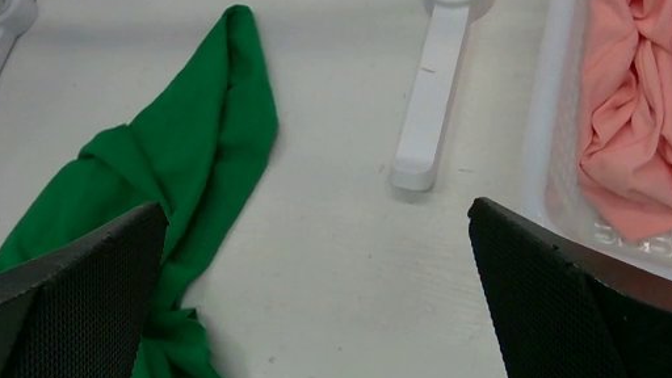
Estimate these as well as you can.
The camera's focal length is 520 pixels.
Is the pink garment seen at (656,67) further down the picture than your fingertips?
No.
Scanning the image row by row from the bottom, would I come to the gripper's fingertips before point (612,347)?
No.
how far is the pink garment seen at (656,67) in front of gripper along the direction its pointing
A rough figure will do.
0.15 m from the fingertips.
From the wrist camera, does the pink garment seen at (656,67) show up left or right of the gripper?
Right for the pink garment seen at (656,67).
